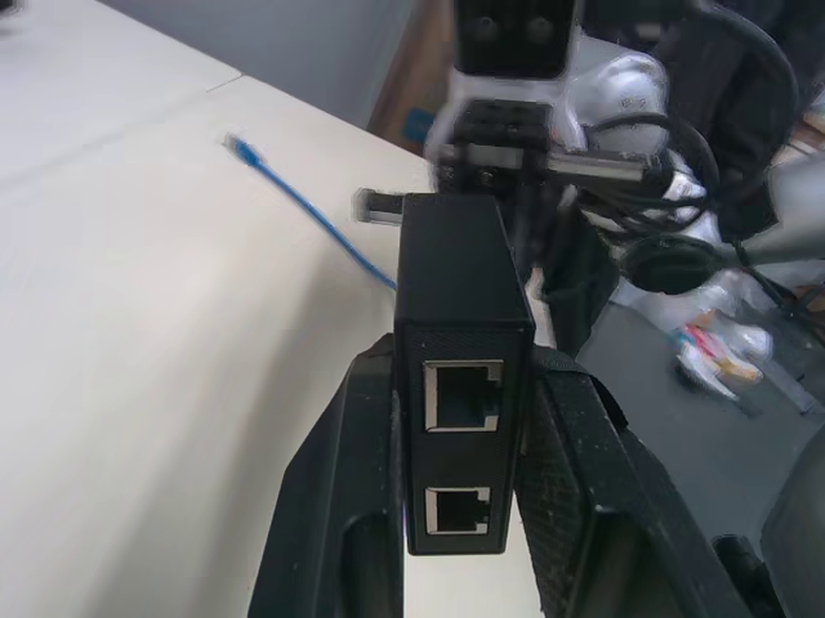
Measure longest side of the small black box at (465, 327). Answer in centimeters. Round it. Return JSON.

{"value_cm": 7}

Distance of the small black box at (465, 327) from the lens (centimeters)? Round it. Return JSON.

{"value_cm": 7}

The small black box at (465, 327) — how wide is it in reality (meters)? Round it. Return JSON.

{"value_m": 0.02}

